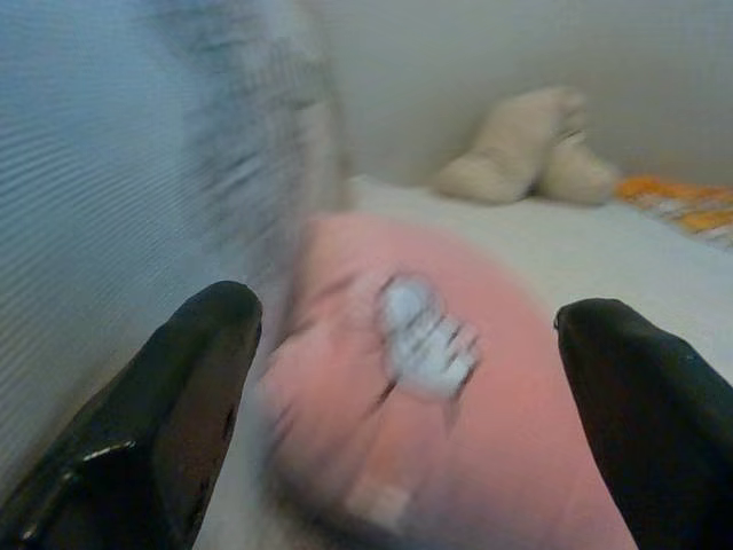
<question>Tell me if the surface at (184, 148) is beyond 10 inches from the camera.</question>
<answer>no</answer>
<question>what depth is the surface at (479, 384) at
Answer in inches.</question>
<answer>10.3 inches</answer>
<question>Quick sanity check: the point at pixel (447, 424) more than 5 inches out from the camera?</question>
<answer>yes</answer>
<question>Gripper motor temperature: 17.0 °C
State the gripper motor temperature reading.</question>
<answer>The gripper motor temperature is 17.0 °C.</answer>
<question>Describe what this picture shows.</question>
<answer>A blurry view between two black gripper fingers shows a pink fabric item with a pale cartoon-like design, a light blue ridged surface on the left, and bare feet on a white surface by a wall.</answer>
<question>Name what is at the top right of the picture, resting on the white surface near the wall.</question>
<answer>A pair of bare feet</answer>
